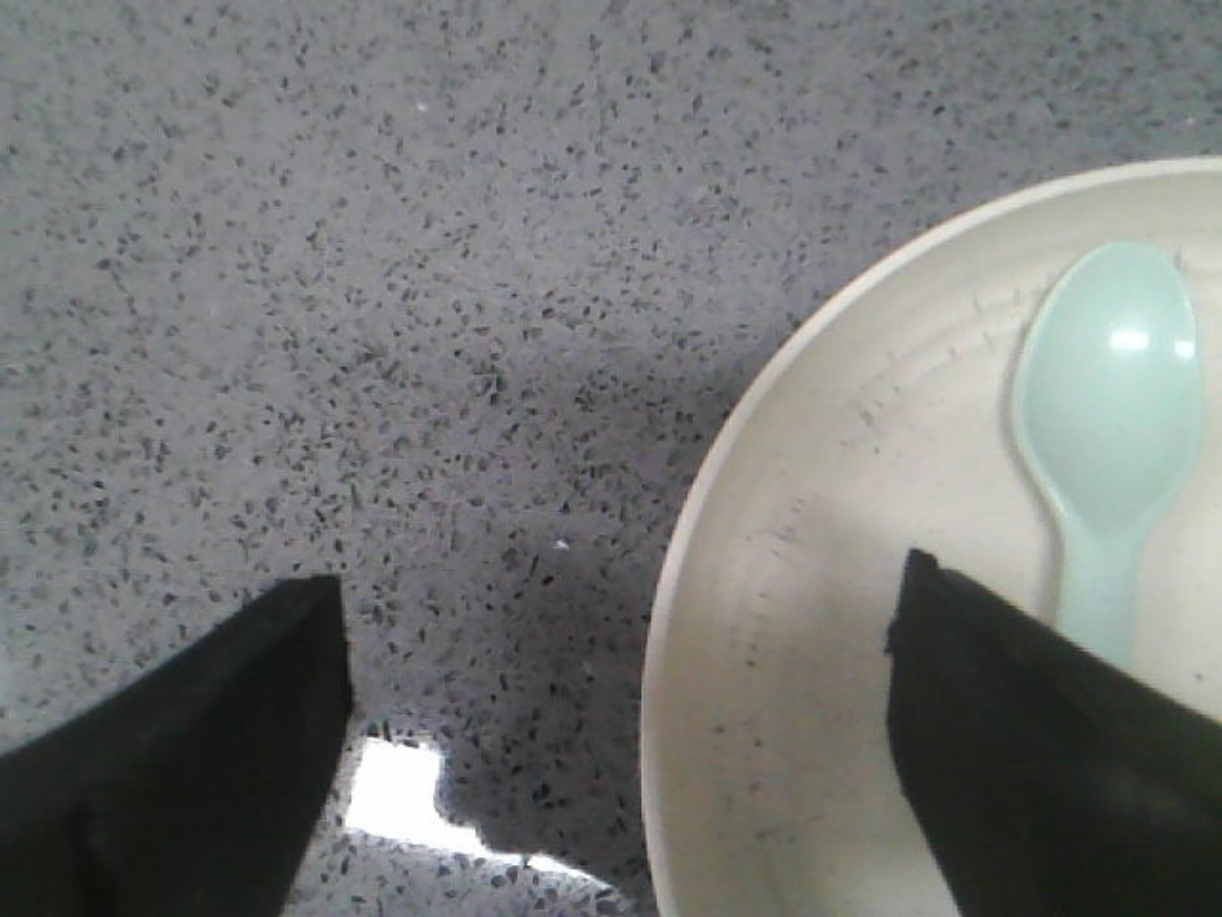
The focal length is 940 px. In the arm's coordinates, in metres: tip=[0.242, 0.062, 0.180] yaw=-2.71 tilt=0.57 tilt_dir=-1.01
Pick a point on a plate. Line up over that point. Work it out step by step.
Plate: at (863, 449)
Spot straight below the gripper: (627, 663)
Offset right in the image ≈ 0.045 m
Offset up in the image ≈ 0.042 m
Image right, in the arm's axes = (cos(yaw), sin(yaw)) = (cos(-2.71), sin(-2.71)) = (-0.908, -0.418)
Image up, in the arm's axes = (-sin(yaw), cos(yaw)) = (0.418, -0.908)
Move = offset right × image right + offset up × image up = 0.045 × (-0.908, -0.418) + 0.042 × (0.418, -0.908) = (-0.023, -0.057) m
Goal = tip + move = (0.242, 0.062) + (-0.023, -0.057) = (0.219, 0.005) m
Length of the move = √((-0.023)² + (-0.057)²) = 0.061 m
Already lined up (within 0.02 m)? 0.061 ≥ 0.02, so no
